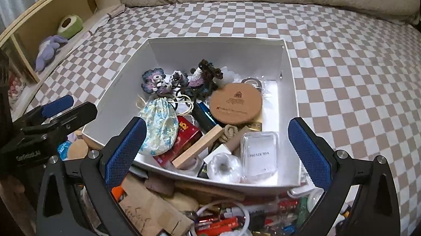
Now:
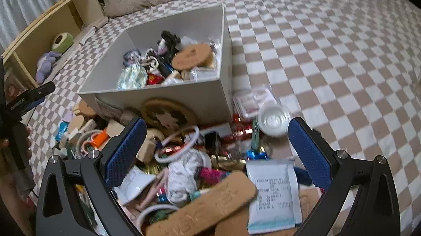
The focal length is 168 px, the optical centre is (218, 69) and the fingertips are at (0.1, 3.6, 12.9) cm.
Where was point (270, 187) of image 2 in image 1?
out of view
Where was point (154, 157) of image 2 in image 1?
[188, 232]
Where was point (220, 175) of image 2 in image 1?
out of view
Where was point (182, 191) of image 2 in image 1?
out of view
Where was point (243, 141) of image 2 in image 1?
[286, 217]
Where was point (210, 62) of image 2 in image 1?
[259, 115]
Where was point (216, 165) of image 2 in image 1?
out of view
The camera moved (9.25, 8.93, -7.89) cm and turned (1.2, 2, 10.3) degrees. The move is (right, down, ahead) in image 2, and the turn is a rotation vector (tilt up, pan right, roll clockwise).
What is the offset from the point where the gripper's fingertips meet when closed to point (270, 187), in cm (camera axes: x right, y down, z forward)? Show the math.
Match in image 1: out of view, so can't triangulate
Estimated depth ~ 15.3 cm
Right of the camera ~ 6.0 cm
Down from the camera ~ 13.6 cm
From the fingertips = (right, down, depth) - fingertips = (6.0, 13.6, 15.3) - (0.1, 3.6, 12.9) = (5.9, 10.0, 2.4) cm
Would the fingertips close on that exact spot? no
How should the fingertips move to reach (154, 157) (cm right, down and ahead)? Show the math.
Match in image 1: (188, 232)
Lens distortion: too large to triangulate
Estimated depth ~ 21.6 cm
Right of the camera ~ -9.7 cm
Down from the camera ~ 13.3 cm
From the fingertips = (right, down, depth) - fingertips = (-9.7, 13.3, 21.6) - (0.1, 3.6, 12.9) = (-9.8, 9.7, 8.7) cm
Would the fingertips close on that exact spot? no
